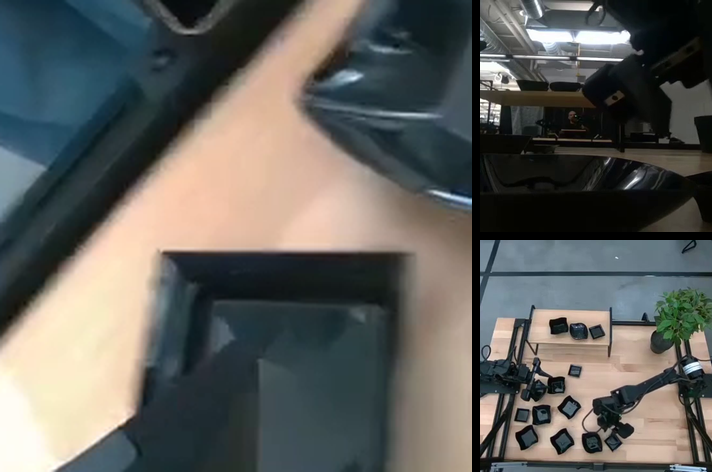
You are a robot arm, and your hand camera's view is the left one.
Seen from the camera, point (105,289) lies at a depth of 0.20 meters.
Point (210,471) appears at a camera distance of 0.08 meters.
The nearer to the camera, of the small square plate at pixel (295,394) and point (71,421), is the small square plate at pixel (295,394).
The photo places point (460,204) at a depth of 0.13 meters.
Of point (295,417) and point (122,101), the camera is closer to point (295,417).
